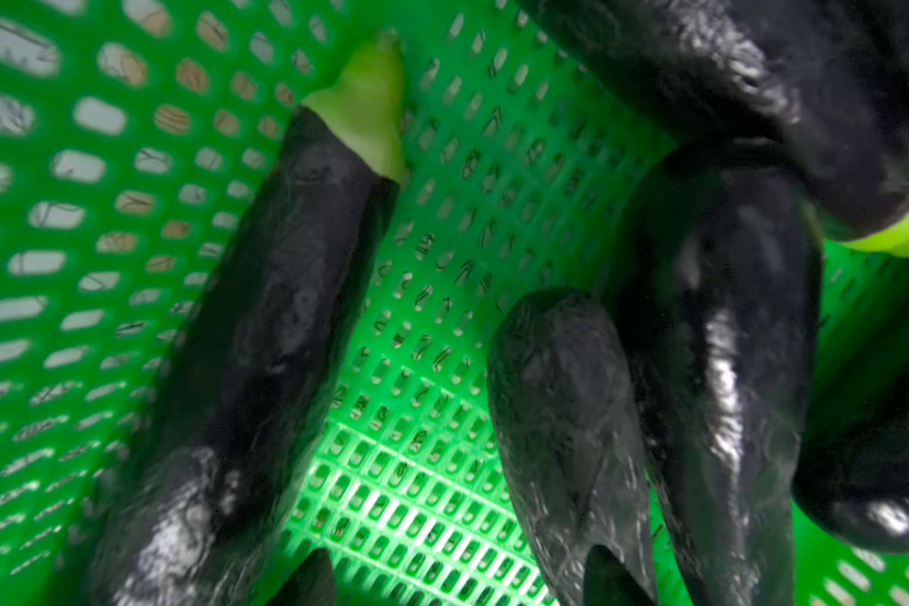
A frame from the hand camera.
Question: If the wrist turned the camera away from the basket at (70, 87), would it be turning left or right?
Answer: Right

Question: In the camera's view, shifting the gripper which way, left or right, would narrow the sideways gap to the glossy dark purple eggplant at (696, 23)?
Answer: Right

